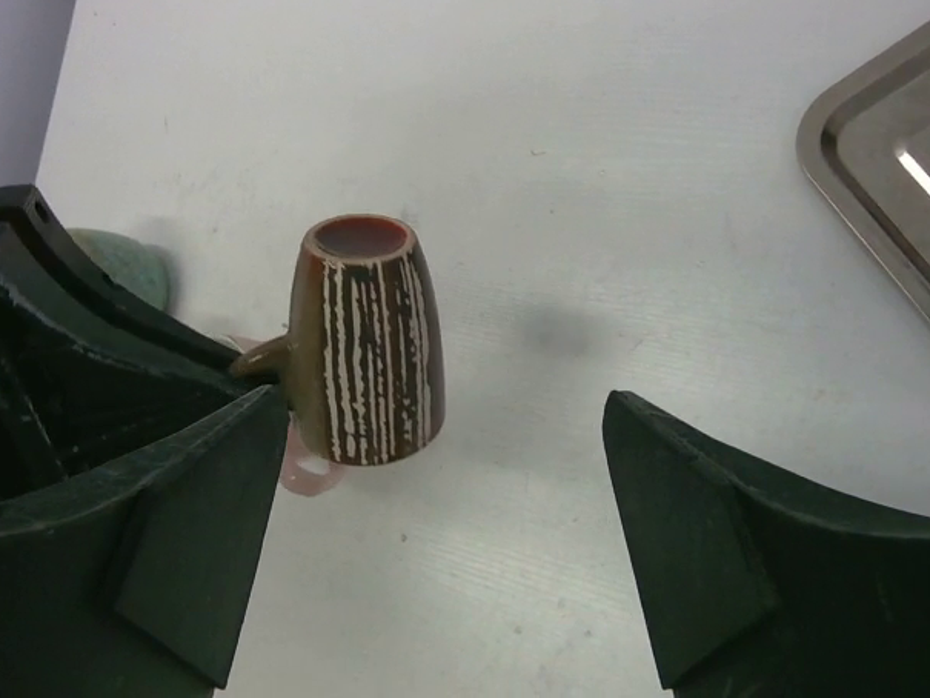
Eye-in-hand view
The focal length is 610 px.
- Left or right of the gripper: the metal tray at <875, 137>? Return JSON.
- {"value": "right"}
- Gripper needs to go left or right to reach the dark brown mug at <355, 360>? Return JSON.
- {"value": "left"}
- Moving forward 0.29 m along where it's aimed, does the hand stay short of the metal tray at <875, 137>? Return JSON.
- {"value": false}
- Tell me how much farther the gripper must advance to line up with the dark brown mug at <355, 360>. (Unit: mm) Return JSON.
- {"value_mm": 48}
